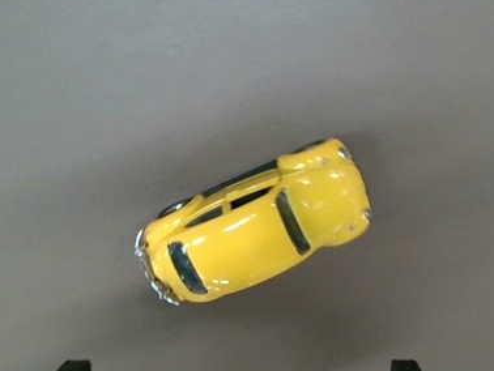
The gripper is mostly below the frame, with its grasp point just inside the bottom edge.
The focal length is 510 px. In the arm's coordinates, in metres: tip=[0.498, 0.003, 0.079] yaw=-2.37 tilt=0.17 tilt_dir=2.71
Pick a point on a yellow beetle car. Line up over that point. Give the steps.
Yellow beetle car: at (228, 238)
Where the gripper would land: (242, 291)
Gap right in the image ≈ -0.005 m
Gap up in the image ≈ 0.025 m
Image right, in the arm's axes = (cos(yaw), sin(yaw)) = (cos(-2.37), sin(-2.37)) = (-0.717, -0.697)
Image up, in the arm's axes = (-sin(yaw), cos(yaw)) = (0.697, -0.717)
Move = gap right * image right + gap up * image up = -0.005 * (-0.717, -0.697) + 0.025 * (0.697, -0.717) = (0.021, -0.014) m
Target = tip + move = (0.498, 0.003) + (0.021, -0.014) = (0.519, -0.011) m
Distance to move = sqrt(0.021^2 + (-0.014)^2) = 0.025 m
Lined up before moving (within 0.02 m)? 0.025 >= 0.02, so no
